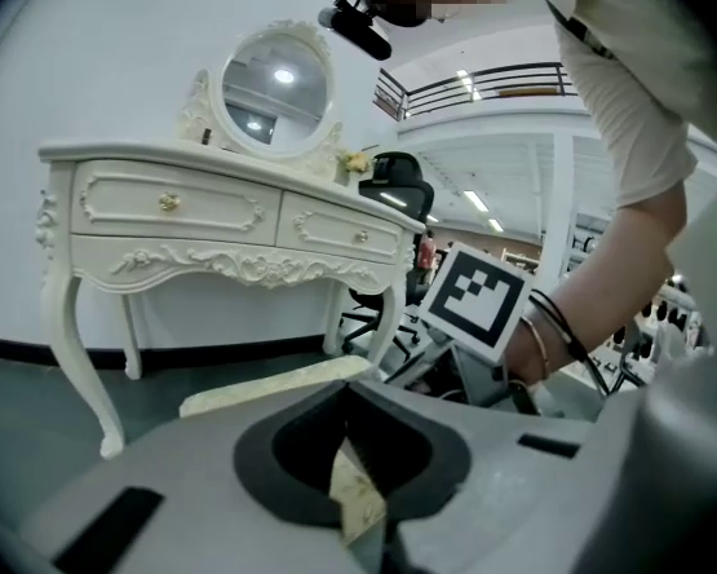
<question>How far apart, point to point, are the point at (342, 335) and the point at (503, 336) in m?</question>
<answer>1.251 metres</answer>
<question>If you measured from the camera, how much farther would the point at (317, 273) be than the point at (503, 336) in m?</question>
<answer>0.346 metres</answer>
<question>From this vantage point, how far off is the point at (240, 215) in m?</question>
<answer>0.315 metres</answer>
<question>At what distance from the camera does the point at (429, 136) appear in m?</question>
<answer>2.387 metres</answer>
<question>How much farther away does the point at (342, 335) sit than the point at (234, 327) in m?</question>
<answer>0.550 metres</answer>
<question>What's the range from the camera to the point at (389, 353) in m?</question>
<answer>1.215 metres</answer>
